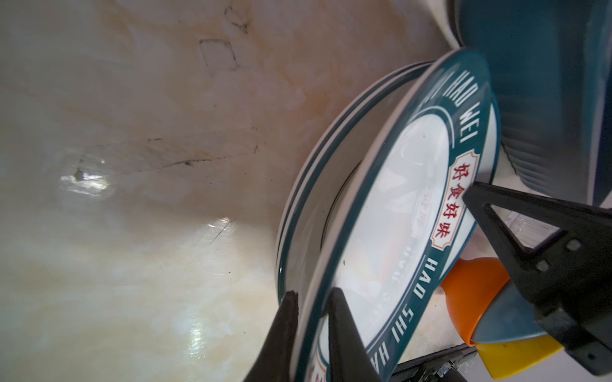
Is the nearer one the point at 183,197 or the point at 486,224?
the point at 183,197

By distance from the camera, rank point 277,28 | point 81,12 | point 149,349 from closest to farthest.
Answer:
point 81,12 < point 277,28 < point 149,349

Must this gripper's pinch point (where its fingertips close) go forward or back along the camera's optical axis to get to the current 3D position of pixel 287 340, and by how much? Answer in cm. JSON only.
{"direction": "back", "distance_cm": 2.9}

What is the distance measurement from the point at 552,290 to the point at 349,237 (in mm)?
169

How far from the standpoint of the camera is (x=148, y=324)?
114mm

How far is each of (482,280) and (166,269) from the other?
0.311 m

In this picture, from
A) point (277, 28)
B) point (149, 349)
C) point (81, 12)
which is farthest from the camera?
point (149, 349)

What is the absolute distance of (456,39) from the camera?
0.475 feet

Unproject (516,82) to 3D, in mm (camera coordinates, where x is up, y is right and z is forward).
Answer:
(58, 129, 132)

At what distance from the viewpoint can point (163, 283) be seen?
110mm

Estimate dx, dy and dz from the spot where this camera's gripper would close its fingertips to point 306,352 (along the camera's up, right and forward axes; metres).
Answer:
(0.002, 0.000, -0.028)

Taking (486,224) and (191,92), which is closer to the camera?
(191,92)

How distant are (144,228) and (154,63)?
65mm

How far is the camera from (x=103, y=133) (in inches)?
3.11

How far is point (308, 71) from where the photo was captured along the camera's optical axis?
0.349 feet

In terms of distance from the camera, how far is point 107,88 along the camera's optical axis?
7.5 centimetres

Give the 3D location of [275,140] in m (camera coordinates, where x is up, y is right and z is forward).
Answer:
(0.020, -0.017, 0.111)

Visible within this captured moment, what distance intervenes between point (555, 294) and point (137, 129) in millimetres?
249

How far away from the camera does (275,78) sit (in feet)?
0.329

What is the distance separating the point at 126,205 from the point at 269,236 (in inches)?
2.78

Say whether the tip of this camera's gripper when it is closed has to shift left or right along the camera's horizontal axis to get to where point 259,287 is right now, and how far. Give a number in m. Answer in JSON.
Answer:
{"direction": "left", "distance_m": 0.032}

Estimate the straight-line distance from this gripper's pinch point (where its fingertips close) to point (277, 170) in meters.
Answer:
0.064

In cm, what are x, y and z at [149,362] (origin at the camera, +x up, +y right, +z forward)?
(-9.7, -9.2, 12.2)

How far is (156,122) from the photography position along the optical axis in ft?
0.280

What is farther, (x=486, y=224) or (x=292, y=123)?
(x=486, y=224)

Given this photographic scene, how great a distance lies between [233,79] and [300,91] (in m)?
0.032

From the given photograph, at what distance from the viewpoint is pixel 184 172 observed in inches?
3.79
